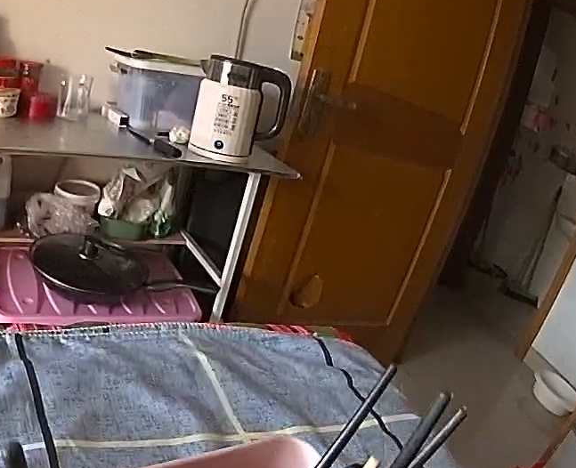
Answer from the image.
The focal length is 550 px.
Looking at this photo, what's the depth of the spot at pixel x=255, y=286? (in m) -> 1.60 m.
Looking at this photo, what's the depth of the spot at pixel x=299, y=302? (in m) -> 1.72 m.
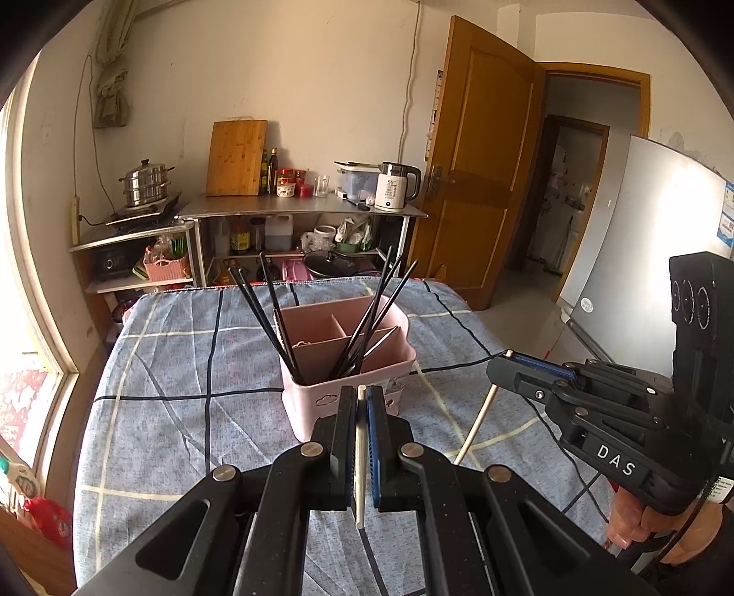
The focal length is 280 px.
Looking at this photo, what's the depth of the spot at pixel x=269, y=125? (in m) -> 1.22 m.
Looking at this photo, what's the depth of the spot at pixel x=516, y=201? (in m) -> 1.56 m.
